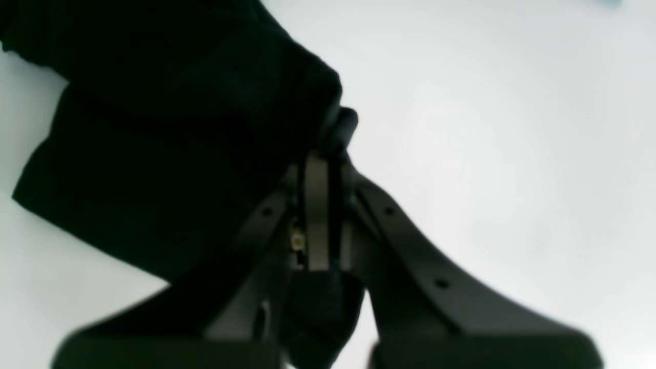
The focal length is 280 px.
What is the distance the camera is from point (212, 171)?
0.14 m

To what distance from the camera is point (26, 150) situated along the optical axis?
0.16 metres

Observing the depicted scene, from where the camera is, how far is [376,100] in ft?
0.55

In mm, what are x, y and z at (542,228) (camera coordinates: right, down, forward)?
(122, 25, 158)

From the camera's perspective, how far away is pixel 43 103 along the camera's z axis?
0.17 m

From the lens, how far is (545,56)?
6.90 inches

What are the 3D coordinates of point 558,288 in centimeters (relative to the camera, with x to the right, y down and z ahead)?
(12.7, 5.7, 15.4)

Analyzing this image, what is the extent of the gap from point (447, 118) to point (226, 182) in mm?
131

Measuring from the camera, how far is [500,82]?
17.2cm

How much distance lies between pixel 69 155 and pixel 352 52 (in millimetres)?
164

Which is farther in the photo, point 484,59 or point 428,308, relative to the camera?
point 484,59

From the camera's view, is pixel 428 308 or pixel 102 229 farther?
pixel 102 229

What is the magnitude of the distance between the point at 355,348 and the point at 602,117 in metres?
0.20

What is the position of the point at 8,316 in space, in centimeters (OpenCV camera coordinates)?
(-17.1, 7.1, 14.6)

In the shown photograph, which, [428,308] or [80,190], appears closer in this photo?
[428,308]

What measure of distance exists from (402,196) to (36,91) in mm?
227

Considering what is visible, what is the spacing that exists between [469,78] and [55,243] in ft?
0.84

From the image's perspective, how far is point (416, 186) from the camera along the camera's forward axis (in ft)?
0.53

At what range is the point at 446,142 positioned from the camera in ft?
0.54

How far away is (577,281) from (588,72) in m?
0.13

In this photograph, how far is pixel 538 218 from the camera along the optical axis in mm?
159
